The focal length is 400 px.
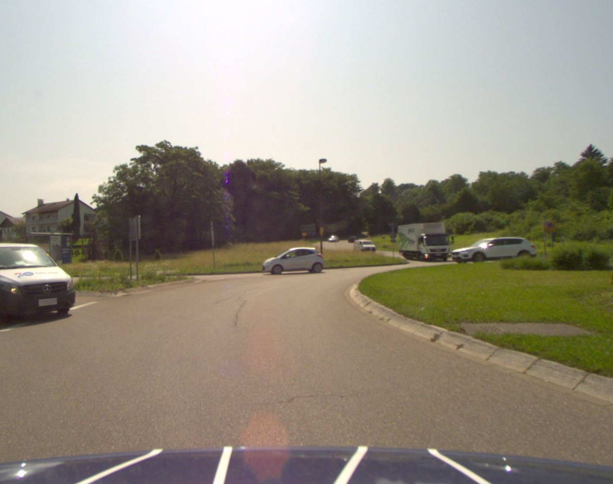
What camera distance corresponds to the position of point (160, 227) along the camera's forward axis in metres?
64.9

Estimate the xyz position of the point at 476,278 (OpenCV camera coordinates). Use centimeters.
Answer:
(551, 124, 1489)

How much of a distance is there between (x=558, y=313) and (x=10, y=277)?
1109 cm

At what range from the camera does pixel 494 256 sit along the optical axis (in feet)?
89.2

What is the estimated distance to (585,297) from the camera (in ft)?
33.4

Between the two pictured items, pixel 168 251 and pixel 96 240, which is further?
pixel 168 251

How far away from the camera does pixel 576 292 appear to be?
422 inches

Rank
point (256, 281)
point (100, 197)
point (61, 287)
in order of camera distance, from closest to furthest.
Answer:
point (61, 287) < point (256, 281) < point (100, 197)

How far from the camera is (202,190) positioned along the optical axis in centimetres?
6945

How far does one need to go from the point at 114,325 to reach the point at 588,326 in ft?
27.9

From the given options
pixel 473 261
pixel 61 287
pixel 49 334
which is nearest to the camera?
pixel 49 334

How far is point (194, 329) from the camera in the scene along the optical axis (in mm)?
7733

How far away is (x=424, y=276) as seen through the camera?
663 inches

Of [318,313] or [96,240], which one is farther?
[96,240]

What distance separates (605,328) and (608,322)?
1.69 ft

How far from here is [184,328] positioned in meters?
7.92

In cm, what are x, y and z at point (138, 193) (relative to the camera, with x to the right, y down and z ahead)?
(-2903, -839, 6425)

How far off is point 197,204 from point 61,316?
61.3 m

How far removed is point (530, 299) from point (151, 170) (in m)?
65.7

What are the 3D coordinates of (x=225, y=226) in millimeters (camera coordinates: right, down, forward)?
(-15568, -2817, 72662)

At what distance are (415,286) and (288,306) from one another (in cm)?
471

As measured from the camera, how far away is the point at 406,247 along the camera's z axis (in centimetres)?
4379
